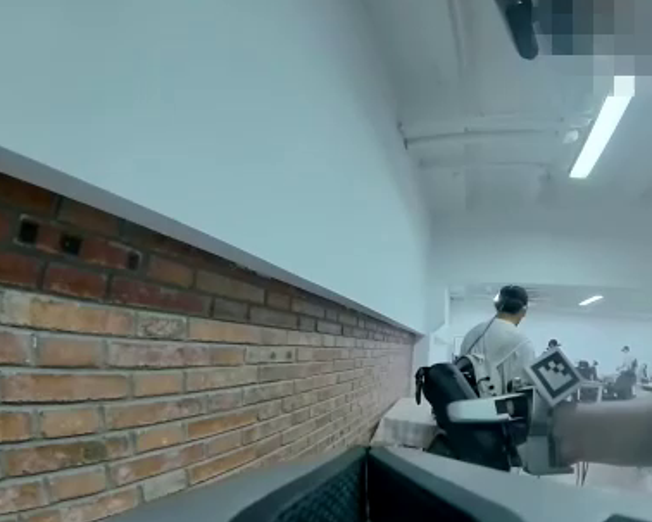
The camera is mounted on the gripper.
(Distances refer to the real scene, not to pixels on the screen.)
- the spot at (445, 371) / the spot at (471, 293) distance: 453 centimeters
- estimated depth of the spot at (542, 142): 158 centimeters
- the spot at (471, 293) range from camera: 414 centimeters
- nearer of the spot at (445, 371) and the spot at (181, 324): The spot at (445, 371)
- the spot at (171, 435) range from camera: 45 centimeters
- true distance the spot at (542, 142) to the spot at (492, 267): 164 centimeters
